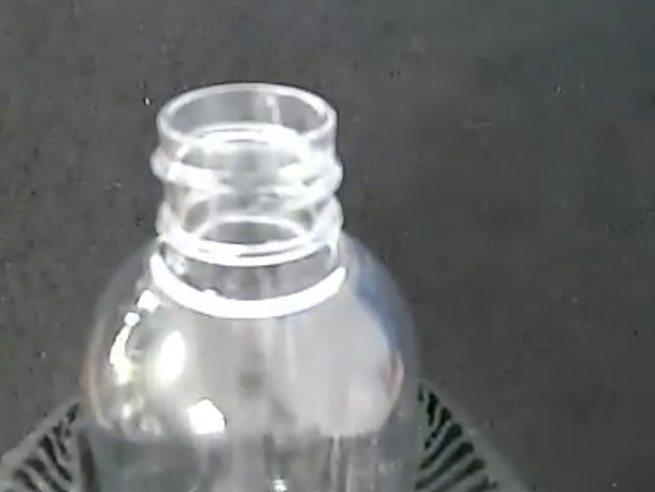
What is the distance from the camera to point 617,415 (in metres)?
0.196

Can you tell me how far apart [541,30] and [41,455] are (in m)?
0.178

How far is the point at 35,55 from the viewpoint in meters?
0.240

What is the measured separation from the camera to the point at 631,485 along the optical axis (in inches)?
7.54

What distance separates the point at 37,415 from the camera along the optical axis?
208 millimetres

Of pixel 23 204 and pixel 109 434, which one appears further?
pixel 23 204

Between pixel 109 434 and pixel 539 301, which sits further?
pixel 539 301

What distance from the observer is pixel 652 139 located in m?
0.215

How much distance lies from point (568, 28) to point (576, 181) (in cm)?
4.4

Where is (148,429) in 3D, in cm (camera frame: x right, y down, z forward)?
(-2.5, 2.5, 10.7)

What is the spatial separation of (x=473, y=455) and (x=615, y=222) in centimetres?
12.0

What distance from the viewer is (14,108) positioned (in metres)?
0.236

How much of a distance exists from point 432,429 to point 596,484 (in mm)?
96

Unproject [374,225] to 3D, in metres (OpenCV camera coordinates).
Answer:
(0.013, -0.005, 0.216)

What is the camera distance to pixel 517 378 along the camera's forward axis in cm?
20.1

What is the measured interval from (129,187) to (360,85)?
71mm

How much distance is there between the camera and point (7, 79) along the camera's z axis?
23.9 cm

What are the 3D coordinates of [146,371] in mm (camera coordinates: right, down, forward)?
(-25, 17, 108)

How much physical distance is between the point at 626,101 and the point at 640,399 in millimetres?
79

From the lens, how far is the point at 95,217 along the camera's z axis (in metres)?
0.223

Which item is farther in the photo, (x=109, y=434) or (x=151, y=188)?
(x=151, y=188)
